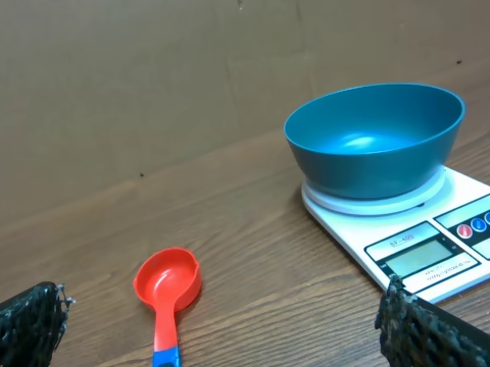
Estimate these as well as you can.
The lateral move that lines the hand up with the white scale at (449, 237) is 19.3 cm to the right.
Along the gripper's pointing direction, the bright blue bowl at (375, 138) lies ahead of the fingertips by 31.8 cm.
Seen from the wrist camera, the bright blue bowl at (375, 138) is offset from the fingertips by 18.3 cm to the right.
The white scale at (449, 237) lies ahead of the gripper tips, along the gripper axis, by 16.4 cm.
